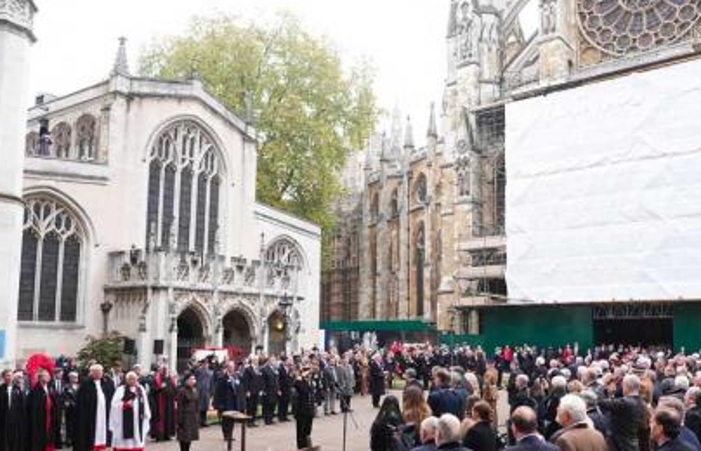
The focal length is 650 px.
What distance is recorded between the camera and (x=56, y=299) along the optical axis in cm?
2205

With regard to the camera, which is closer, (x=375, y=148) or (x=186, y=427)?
(x=186, y=427)

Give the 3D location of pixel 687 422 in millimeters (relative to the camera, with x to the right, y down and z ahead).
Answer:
(3498, 2042, 6279)

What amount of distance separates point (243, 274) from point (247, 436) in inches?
452

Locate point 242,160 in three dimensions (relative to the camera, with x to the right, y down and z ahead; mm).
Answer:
(-4397, -2650, 27534)

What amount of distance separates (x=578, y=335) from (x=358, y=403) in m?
10.8

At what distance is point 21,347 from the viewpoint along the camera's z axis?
21.0 m

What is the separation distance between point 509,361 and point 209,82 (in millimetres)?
20844

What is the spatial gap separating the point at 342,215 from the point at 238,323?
22867mm

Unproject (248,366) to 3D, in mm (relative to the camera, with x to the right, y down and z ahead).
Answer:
(-2340, 3326, 15311)

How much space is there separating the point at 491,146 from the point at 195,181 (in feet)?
48.0

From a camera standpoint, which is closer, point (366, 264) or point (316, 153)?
point (316, 153)

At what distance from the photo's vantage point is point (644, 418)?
22.5 ft

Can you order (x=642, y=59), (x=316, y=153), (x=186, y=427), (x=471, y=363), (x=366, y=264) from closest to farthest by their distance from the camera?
(x=186, y=427) < (x=471, y=363) < (x=642, y=59) < (x=316, y=153) < (x=366, y=264)

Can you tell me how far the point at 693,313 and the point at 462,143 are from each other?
13681 millimetres

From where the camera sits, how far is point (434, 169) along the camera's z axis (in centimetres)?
3877

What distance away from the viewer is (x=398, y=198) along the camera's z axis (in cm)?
4333

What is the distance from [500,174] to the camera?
106ft

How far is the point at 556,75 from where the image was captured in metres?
29.2

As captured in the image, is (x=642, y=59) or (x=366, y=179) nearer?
(x=642, y=59)

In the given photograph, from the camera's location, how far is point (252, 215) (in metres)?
27.7

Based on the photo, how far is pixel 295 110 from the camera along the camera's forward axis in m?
32.9

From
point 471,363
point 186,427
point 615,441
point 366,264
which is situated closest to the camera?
point 615,441
